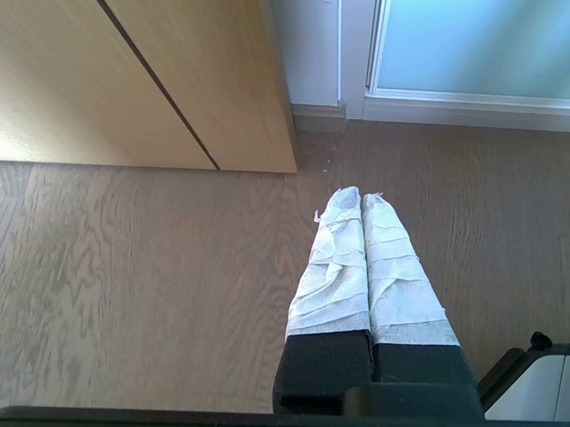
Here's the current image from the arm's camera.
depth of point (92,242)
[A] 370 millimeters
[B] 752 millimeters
B
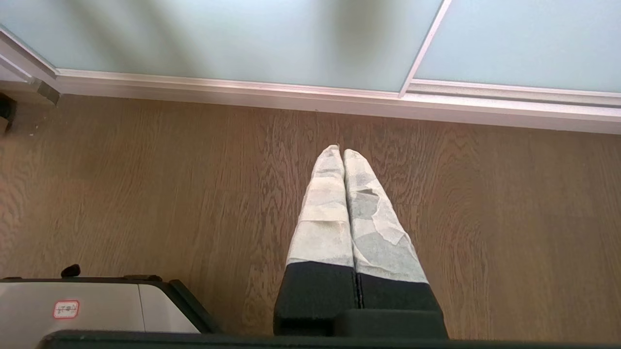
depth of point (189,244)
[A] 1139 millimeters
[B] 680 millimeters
B
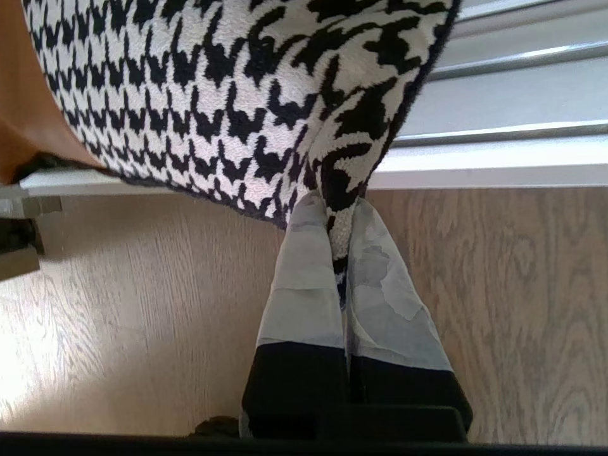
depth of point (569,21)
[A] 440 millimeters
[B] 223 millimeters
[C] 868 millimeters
B
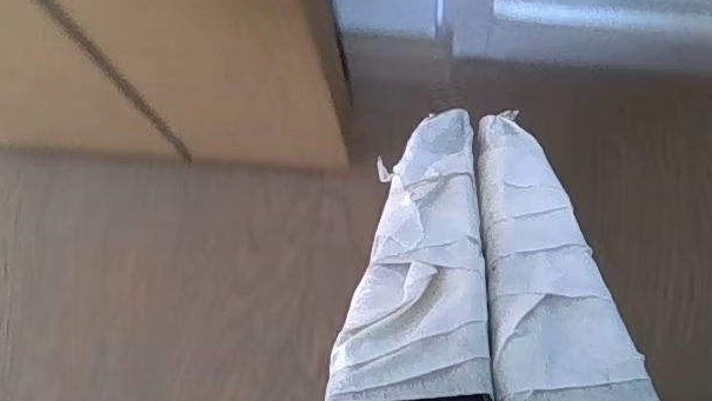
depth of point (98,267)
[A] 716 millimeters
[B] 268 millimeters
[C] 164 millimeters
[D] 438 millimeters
A
